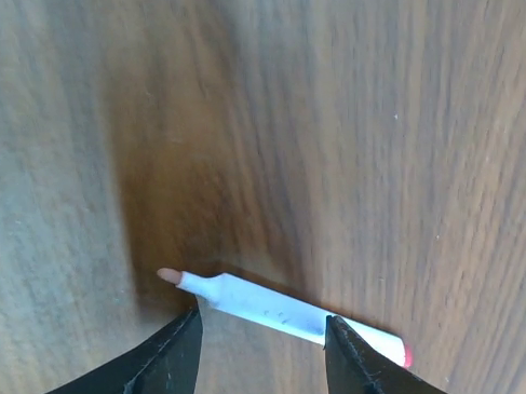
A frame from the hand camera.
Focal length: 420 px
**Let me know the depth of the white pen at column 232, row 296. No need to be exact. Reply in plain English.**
0.15 m, roughly.

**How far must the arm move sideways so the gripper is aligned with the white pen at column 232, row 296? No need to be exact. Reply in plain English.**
About 0.01 m to the left.

